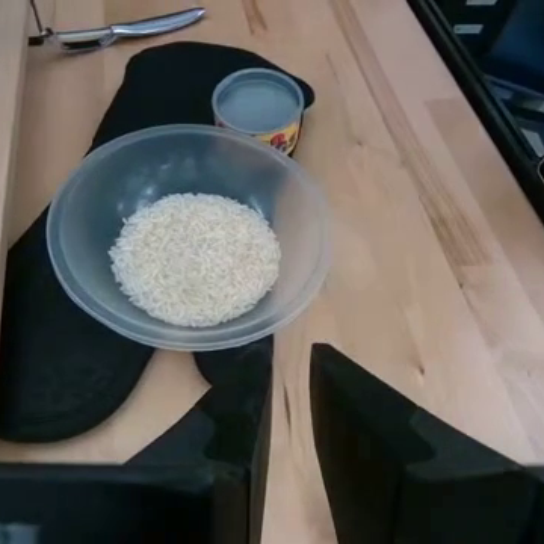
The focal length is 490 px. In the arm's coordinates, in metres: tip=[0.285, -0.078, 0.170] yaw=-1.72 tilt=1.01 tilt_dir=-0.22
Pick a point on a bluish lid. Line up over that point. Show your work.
Bluish lid: pixel (259, 97)
Spot straight below the gripper: (232, 511)
Error right in the picture ≈ 0.013 m
Error up in the picture ≈ 0.270 m
Picture right, in the arm's axes = (cos(yaw), sin(yaw)) = (cos(-1.72), sin(-1.72)) = (-0.149, -0.989)
Picture up, in the arm's axes = (-sin(yaw), cos(yaw)) = (0.989, -0.149)
Move = error right × picture right + error up × picture up = 0.013 × (-0.149, -0.989) + 0.270 × (0.989, -0.149) = (0.265, -0.053) m
Goal = tip + move = (0.285, -0.078) + (0.265, -0.053) = (0.550, -0.131) m
Distance to move = √(0.265² + (-0.053)²) = 0.270 m
Lined up to begin with (within 0.02 m)? 0.270 ≥ 0.02, so no
